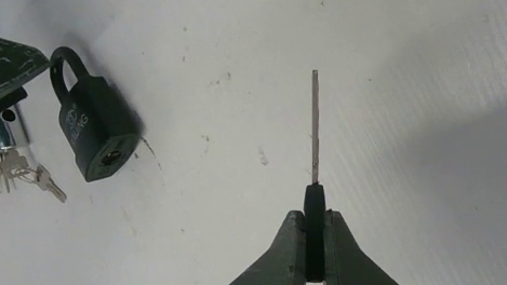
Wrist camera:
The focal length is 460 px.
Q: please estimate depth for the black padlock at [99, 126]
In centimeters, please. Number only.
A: 28.2
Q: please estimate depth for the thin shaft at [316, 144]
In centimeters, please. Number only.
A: 22.4
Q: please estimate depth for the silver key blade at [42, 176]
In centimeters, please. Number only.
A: 39.2
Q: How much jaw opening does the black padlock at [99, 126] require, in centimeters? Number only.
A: 4.2
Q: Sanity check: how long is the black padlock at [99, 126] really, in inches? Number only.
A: 3.6
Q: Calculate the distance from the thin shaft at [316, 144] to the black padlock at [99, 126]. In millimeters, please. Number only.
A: 145
